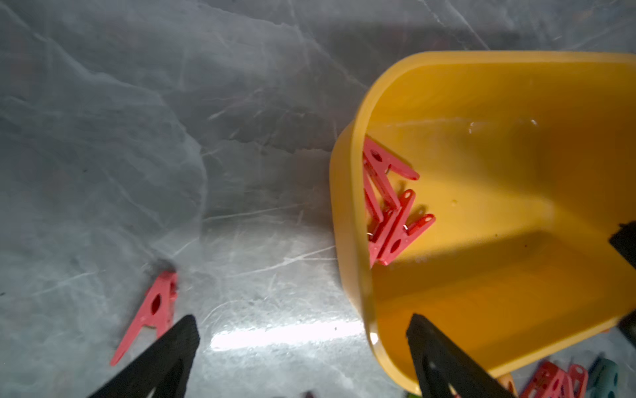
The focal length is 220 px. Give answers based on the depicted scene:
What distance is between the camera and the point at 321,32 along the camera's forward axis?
0.530 feet

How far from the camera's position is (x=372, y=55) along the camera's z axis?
0.172 metres

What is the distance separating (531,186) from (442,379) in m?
0.222

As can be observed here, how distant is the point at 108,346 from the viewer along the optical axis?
0.444 ft

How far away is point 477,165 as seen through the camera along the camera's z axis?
0.636ft

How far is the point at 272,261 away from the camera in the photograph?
0.157 meters

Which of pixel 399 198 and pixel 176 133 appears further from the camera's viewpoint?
pixel 399 198

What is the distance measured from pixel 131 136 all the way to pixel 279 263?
0.391ft

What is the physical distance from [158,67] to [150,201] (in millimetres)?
78

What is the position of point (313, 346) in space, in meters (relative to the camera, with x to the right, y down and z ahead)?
(0.004, 0.102, 0.166)

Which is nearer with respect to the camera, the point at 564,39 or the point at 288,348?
the point at 288,348

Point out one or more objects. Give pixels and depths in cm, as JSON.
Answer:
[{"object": "loose red pin", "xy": [147, 313], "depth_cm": 13.0}]

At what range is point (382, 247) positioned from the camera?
0.540 ft

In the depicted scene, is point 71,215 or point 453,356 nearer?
point 453,356

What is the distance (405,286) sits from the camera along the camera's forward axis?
0.177 meters

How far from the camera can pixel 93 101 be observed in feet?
0.427

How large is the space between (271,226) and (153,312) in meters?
0.084

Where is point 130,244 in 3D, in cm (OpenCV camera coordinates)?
(-10.9, 2.6, 13.7)
